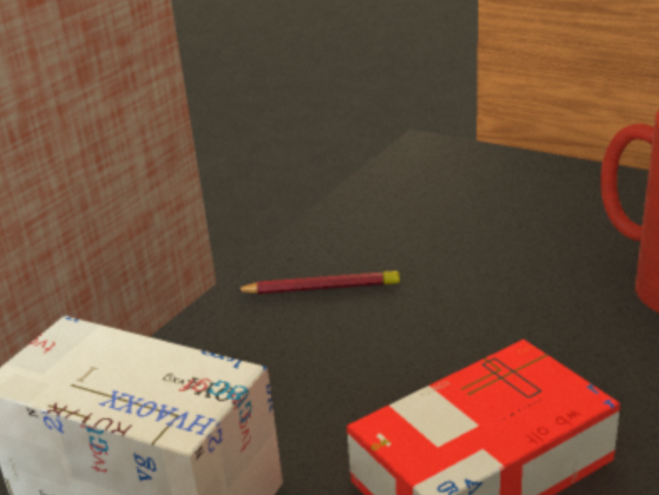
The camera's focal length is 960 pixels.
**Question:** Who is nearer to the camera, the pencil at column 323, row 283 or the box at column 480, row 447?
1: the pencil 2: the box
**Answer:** 2: the box

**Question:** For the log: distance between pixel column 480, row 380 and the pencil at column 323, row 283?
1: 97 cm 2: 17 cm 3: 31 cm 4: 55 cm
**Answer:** 2: 17 cm

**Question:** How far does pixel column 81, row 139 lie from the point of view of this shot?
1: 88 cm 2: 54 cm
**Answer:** 1: 88 cm

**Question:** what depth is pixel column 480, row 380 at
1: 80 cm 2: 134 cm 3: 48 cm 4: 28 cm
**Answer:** 3: 48 cm

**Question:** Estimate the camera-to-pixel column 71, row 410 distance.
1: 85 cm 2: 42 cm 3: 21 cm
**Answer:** 2: 42 cm

